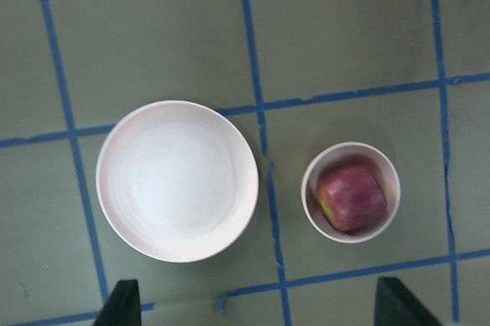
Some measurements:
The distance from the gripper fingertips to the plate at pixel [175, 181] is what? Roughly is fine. 35 centimetres
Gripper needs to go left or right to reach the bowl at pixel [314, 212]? right
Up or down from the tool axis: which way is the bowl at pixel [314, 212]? down
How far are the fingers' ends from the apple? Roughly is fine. 32 centimetres
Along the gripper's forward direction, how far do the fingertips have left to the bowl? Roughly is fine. 32 centimetres
